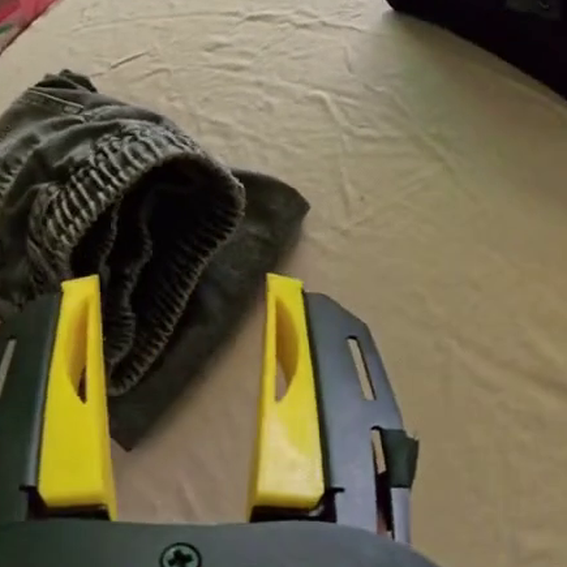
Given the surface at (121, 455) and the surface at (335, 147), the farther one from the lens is the surface at (335, 147).
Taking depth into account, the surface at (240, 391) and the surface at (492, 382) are 16.6 cm apart.
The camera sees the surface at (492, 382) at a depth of 22.1 cm.
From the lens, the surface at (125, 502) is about 21.2 cm away.
